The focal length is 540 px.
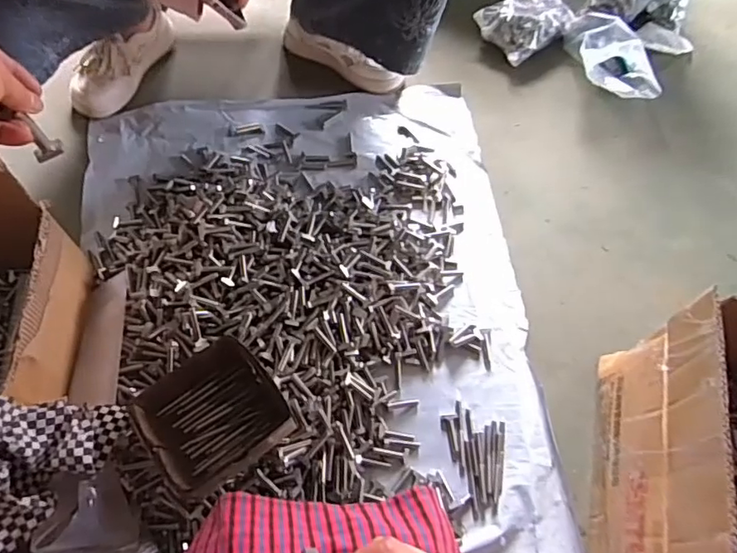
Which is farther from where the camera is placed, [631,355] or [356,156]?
[356,156]

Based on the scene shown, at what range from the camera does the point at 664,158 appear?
1100mm

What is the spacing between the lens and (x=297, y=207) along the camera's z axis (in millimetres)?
926

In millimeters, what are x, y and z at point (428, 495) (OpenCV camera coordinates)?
(48, 182, 450)

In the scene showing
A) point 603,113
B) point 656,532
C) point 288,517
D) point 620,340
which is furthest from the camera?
point 603,113

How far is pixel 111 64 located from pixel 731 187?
1.184m

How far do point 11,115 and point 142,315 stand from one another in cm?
43.9

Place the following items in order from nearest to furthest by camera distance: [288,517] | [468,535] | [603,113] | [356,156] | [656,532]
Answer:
[288,517] < [656,532] < [468,535] < [356,156] < [603,113]

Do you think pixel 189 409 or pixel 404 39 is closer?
pixel 189 409

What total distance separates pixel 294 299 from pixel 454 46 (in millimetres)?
735

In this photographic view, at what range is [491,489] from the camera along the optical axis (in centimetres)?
75.8

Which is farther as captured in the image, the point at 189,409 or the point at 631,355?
the point at 631,355

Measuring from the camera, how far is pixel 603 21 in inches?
47.06

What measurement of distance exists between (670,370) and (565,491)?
0.220 meters

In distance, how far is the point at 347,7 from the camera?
3.041 ft

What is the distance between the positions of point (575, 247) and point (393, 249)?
0.329m

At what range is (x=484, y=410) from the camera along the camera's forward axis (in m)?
0.817

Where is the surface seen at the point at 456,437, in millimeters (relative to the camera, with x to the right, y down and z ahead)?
(123, 233, 790)

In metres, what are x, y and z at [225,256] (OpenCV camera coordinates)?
(-0.219, -0.029, 0.806)

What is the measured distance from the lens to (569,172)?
1.053m

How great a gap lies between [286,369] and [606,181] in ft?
2.276

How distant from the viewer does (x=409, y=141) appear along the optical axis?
1049mm

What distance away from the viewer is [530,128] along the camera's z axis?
3.603ft
